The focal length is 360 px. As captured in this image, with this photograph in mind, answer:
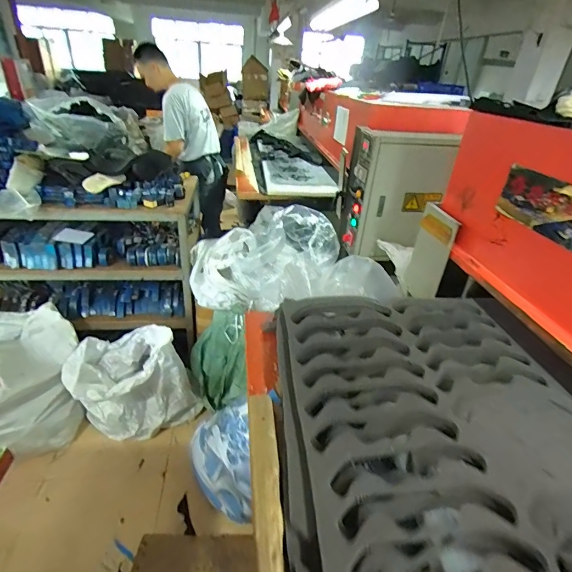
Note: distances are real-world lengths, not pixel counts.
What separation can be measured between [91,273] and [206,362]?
0.640 metres

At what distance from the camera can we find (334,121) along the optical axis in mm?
2171

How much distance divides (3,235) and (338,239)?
137.2 cm

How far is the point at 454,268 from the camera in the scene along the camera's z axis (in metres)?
0.961

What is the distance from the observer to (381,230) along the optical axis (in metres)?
1.516

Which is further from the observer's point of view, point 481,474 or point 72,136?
point 72,136

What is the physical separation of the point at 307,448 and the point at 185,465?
50.75 inches

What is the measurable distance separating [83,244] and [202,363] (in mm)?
736

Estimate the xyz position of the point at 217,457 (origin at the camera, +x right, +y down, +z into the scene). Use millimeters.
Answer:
(-256, 641, 1336)

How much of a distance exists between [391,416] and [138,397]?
1.406m

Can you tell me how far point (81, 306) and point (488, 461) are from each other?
171.9 cm

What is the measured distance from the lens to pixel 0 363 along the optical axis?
1.415m

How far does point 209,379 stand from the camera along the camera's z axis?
169.5cm

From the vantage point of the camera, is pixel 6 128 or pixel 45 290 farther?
pixel 45 290

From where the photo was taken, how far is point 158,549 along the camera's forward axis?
4.002 feet

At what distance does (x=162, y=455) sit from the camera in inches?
64.18

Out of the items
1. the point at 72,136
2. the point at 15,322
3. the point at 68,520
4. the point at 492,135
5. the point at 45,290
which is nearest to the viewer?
the point at 492,135

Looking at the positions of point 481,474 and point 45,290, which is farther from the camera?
point 45,290

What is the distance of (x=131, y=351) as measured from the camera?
5.283 feet

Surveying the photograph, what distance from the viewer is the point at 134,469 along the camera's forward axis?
1566 millimetres

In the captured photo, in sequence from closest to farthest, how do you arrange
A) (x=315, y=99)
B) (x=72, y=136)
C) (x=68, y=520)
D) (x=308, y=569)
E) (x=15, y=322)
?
(x=308, y=569) → (x=68, y=520) → (x=15, y=322) → (x=72, y=136) → (x=315, y=99)

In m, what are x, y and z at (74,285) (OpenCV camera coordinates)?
(-1.020, -0.001, 1.723)

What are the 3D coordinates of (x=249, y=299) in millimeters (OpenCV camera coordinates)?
(-165, 63, 1613)
